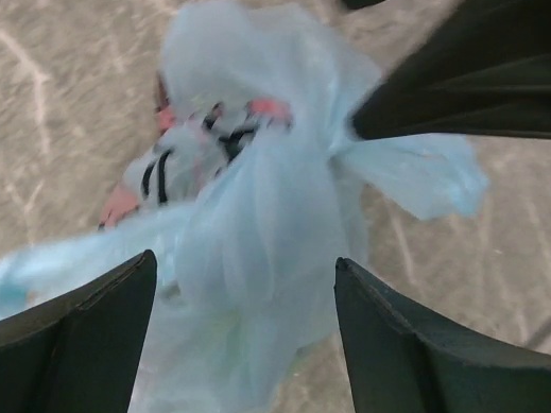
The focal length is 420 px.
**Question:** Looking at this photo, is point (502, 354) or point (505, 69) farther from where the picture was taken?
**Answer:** Point (505, 69)

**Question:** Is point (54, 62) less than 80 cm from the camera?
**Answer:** Yep

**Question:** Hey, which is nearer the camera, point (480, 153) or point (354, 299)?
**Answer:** Point (354, 299)

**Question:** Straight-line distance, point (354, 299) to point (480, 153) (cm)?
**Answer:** About 31.2 cm

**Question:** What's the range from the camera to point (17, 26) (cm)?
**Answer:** About 34.2 cm

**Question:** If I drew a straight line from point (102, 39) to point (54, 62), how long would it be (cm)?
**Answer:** About 4.4 cm

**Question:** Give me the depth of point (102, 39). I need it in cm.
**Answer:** About 35.0 cm

